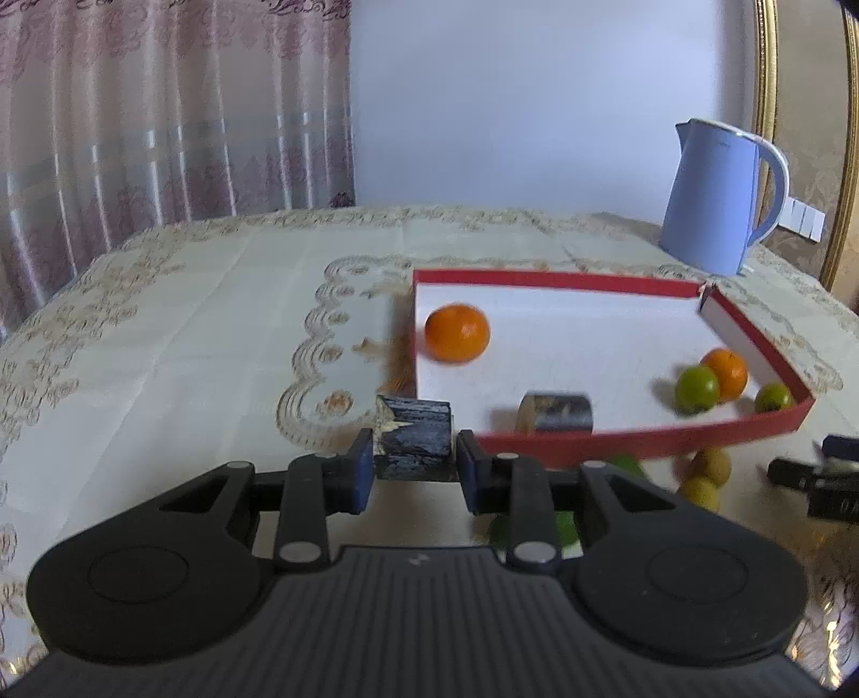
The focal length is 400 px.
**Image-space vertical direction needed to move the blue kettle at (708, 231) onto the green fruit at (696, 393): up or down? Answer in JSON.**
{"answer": "down"}

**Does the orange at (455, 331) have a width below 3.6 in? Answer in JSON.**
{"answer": true}

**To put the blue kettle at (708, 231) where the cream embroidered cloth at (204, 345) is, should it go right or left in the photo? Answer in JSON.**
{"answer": "left"}

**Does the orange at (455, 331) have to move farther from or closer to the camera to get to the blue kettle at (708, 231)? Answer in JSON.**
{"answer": "farther"}

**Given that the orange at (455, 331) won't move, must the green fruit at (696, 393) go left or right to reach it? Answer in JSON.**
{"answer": "left"}

